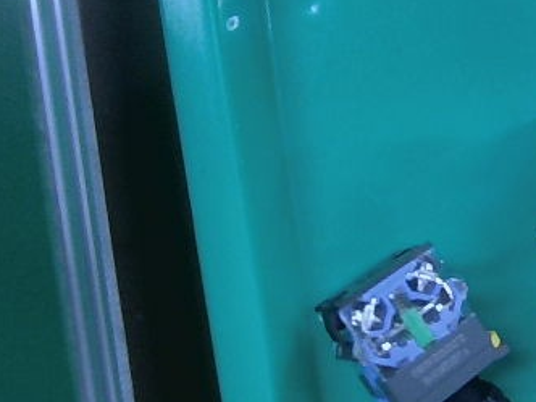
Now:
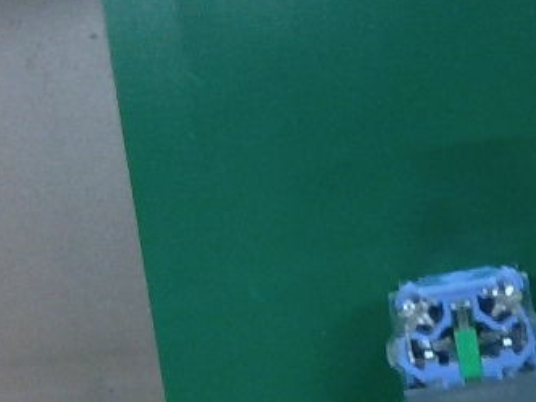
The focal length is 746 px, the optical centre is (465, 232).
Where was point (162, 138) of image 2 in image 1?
out of view
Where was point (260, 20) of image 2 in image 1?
out of view
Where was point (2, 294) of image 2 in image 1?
out of view
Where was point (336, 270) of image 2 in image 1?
out of view
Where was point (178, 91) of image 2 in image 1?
out of view
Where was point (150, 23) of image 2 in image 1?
out of view
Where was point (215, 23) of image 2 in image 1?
out of view
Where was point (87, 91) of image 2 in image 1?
out of view
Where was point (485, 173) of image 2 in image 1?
out of view
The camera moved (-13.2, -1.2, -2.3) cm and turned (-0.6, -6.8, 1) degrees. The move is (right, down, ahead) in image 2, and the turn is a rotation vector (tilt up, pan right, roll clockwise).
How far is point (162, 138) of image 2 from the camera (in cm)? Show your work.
In image 1: out of view, so can't triangulate
Depth by eye ≈ 18.3 cm
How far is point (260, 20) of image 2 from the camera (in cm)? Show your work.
In image 1: out of view, so can't triangulate
Depth by eye ≈ 18.0 cm
